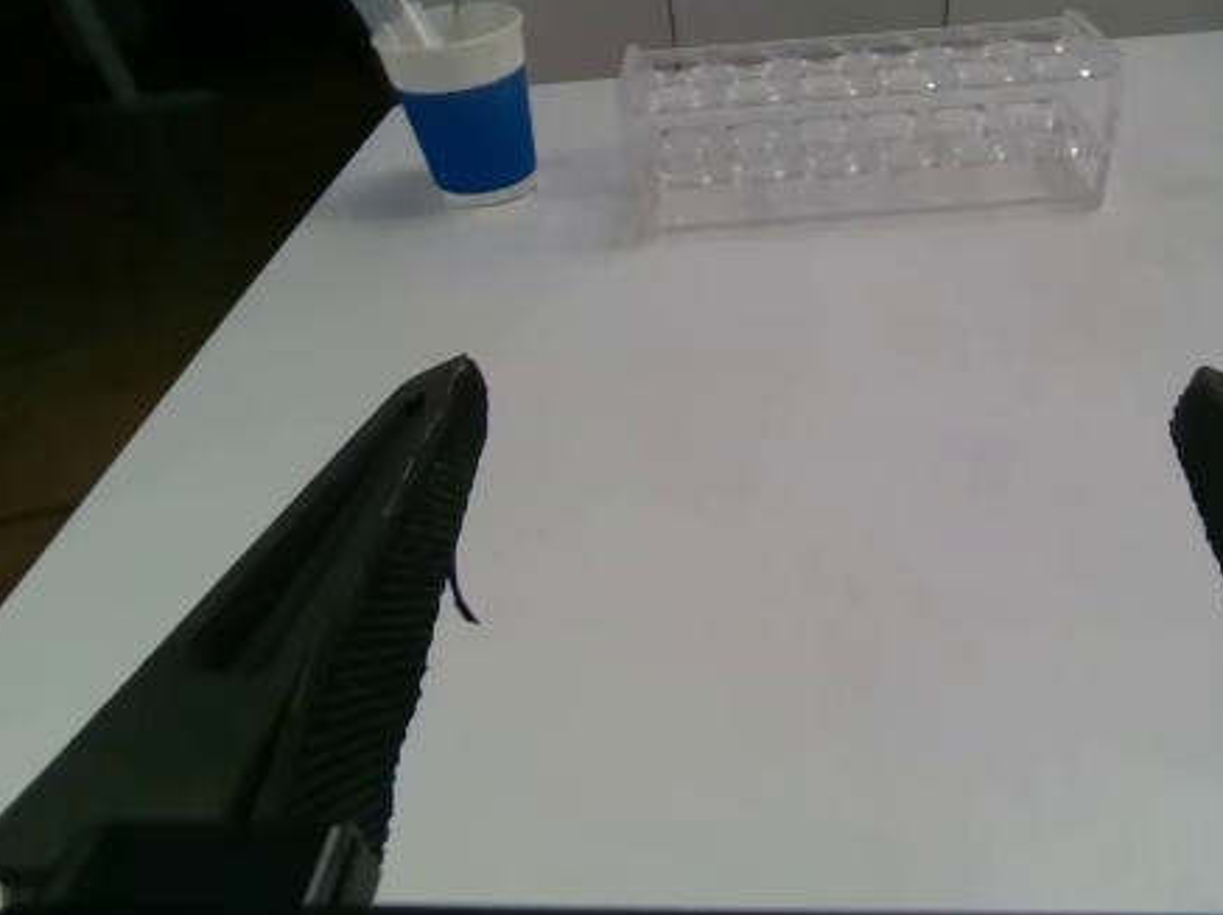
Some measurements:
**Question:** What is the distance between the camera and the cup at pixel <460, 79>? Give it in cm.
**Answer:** 45.9 centimeters, roughly.

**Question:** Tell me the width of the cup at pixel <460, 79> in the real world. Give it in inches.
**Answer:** Roughly 2.6 inches.

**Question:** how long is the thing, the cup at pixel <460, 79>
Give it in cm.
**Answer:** My estimate is 10.9 centimeters.

